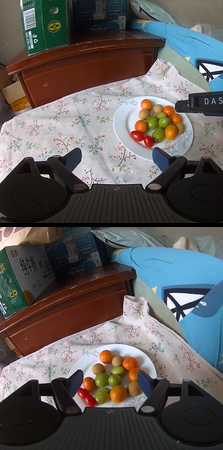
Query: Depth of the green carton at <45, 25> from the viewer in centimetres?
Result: 22 cm.
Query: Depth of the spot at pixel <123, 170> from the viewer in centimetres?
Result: 23 cm.
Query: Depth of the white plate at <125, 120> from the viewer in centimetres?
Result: 31 cm.
